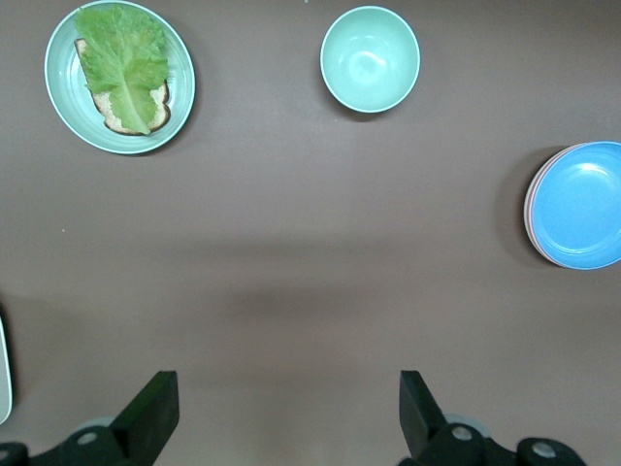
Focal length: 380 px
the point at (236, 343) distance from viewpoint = 61.3 cm
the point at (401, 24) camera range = 50.6 cm
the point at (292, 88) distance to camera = 54.9 cm
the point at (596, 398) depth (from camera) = 67.2 cm
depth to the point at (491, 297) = 62.6 cm
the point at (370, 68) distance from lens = 54.0 cm
